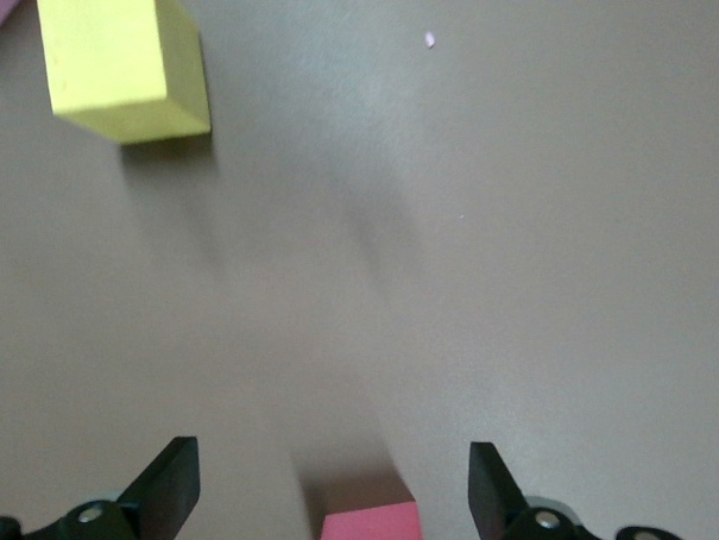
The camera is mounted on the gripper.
### Leave the rightmost of the two items and take the other. Which one gets taken, the yellow block at column 124, row 58 or the bright pink cube at column 377, row 538?
the yellow block

### If the yellow block at column 124, row 58 and the bright pink cube at column 377, row 538 are sorted by x with reverse=True, which ends up last, the yellow block at column 124, row 58 or the bright pink cube at column 377, row 538?
the yellow block

